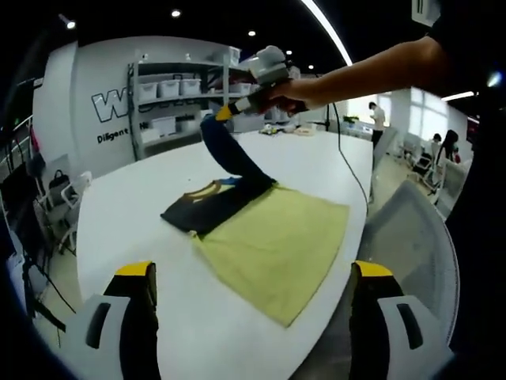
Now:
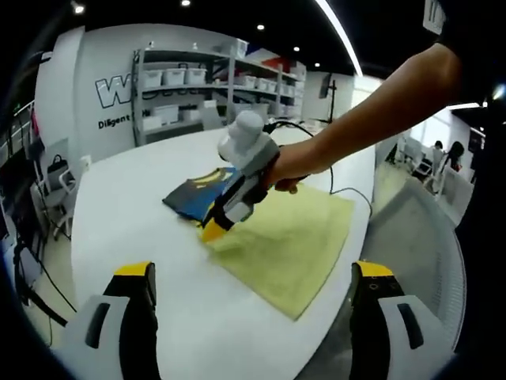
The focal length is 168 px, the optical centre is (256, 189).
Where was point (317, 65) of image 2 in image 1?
[311, 67]
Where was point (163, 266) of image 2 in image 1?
[163, 279]
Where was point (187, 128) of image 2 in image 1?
[185, 139]
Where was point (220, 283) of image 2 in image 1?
[217, 293]
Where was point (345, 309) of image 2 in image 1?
[339, 316]
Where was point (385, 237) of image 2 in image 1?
[381, 240]
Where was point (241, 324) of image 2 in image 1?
[237, 331]
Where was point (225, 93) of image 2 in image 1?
[221, 101]
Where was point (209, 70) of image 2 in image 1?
[204, 80]
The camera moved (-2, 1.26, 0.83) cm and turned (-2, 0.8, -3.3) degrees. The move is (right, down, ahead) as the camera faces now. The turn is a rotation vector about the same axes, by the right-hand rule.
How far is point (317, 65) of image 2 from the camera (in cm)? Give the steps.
In image 1: (311, 67)
Lens distortion: too large to triangulate
Depth by eye ≈ 442.1 cm
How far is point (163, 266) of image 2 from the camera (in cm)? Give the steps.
In image 1: (163, 279)
Lens distortion: too large to triangulate
Depth by eye ≈ 22.8 cm
